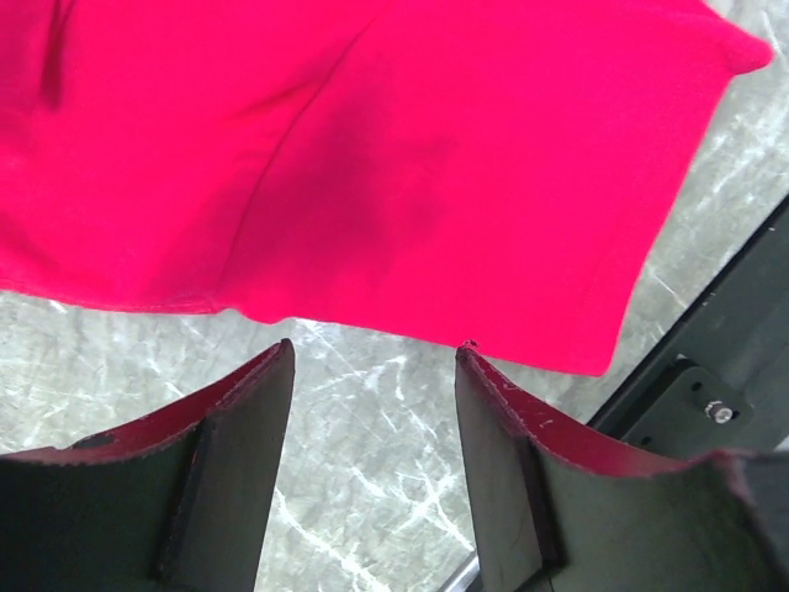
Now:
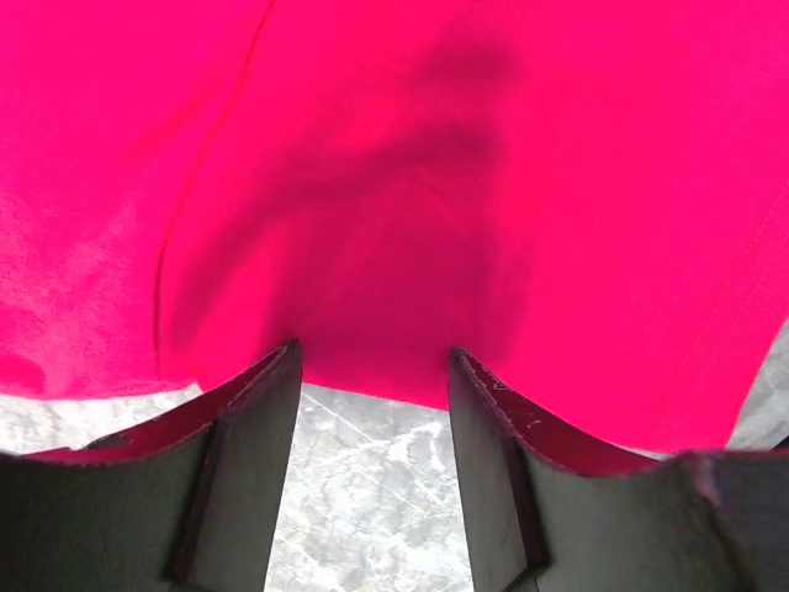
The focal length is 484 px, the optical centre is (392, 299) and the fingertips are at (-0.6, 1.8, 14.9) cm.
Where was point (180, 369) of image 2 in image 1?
[234, 298]
